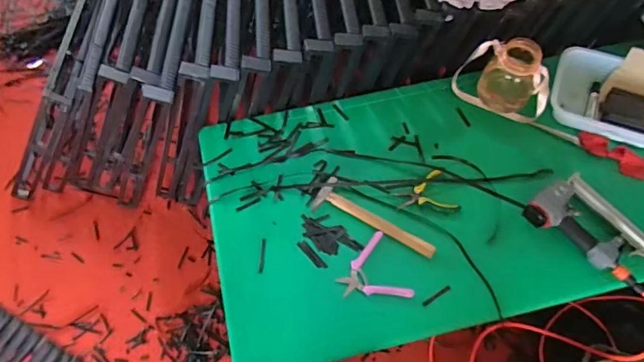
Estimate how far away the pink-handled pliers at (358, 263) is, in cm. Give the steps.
Edge pixels: (343, 292), (414, 292)
True size parallel to the image plane: about 14.4 cm
Apparent size = 414 - 343 = 71 px
Focal length: about 480 px
Depth = focal length * true size / apparent size = 480 * 14.4 / 71 = 97.4 cm
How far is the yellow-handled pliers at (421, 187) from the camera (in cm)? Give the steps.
Edge pixels: (397, 207), (460, 207)
True size parallel to the image plane: about 13.6 cm
Apparent size = 460 - 397 = 63 px
Depth = focal length * true size / apparent size = 480 * 13.6 / 63 = 103.6 cm
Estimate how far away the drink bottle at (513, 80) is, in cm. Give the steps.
Edge pixels: (510, 39), (510, 113)
True size parallel to the image plane: about 16.7 cm
Apparent size = 113 - 39 = 74 px
Depth = focal length * true size / apparent size = 480 * 16.7 / 74 = 108.3 cm
